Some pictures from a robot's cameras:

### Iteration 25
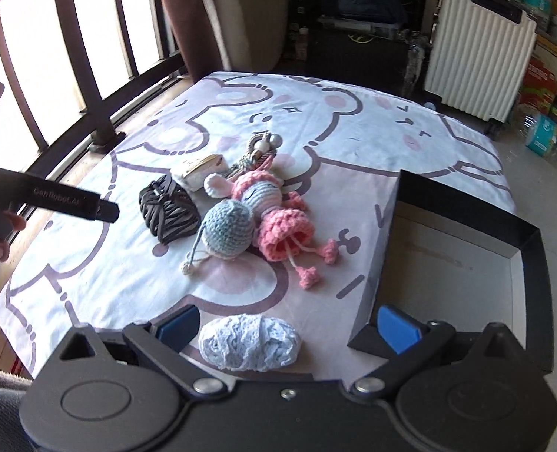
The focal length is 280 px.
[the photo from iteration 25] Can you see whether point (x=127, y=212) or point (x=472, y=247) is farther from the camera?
point (x=127, y=212)

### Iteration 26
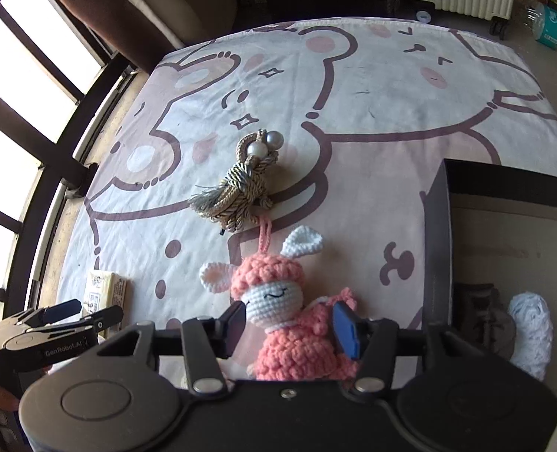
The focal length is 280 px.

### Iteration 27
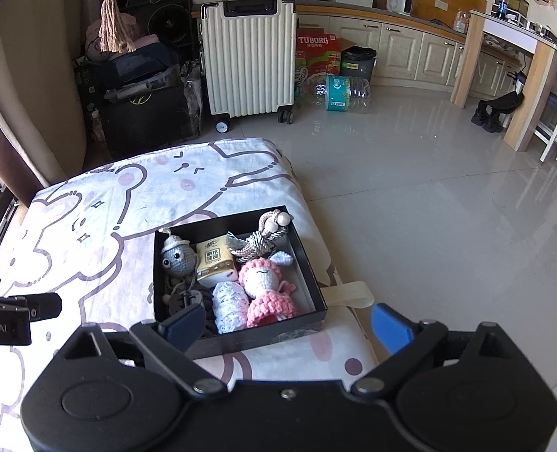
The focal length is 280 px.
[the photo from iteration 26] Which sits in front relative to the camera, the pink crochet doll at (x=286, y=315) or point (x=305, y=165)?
the pink crochet doll at (x=286, y=315)
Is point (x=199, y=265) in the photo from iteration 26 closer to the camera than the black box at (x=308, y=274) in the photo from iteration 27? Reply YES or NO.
YES
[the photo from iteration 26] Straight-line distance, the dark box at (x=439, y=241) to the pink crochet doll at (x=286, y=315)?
around 11.2 centimeters
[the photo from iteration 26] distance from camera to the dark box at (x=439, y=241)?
around 16.1 centimeters
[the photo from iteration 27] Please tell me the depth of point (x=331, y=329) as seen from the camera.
around 34.4 centimeters
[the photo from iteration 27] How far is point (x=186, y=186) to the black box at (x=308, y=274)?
around 34.2 centimeters
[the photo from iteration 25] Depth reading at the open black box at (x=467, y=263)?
around 26.6 centimeters
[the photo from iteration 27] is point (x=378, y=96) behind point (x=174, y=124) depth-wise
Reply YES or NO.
YES
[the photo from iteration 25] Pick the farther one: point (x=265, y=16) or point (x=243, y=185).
point (x=265, y=16)
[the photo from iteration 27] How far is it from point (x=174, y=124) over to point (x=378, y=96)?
around 113.5 centimeters
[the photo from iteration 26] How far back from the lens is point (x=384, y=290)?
around 20.2 centimeters
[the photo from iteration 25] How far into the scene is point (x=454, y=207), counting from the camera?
around 26.1 centimeters
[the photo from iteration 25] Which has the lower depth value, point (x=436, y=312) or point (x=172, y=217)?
point (x=436, y=312)
